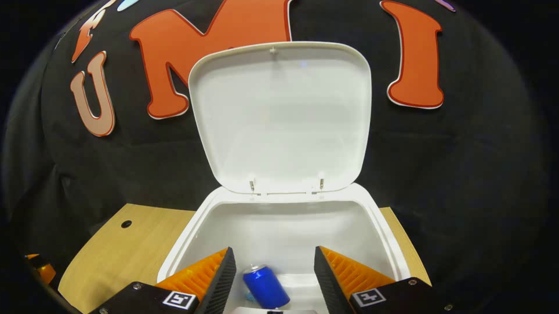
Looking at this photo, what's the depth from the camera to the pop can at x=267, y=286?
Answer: 22.6 cm.
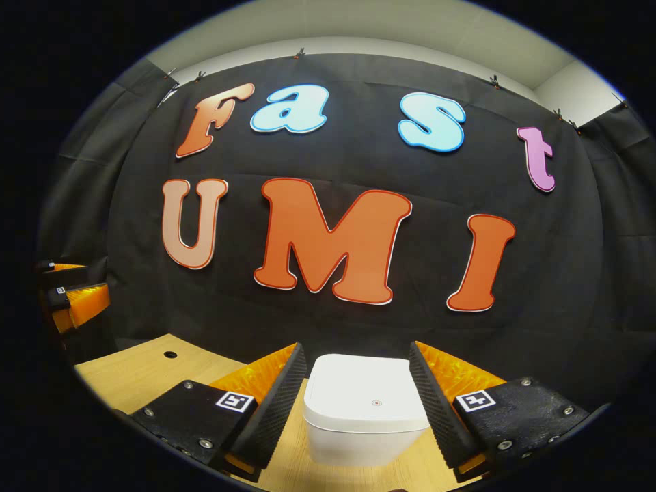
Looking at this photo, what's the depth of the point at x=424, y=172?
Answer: 47.1 cm.
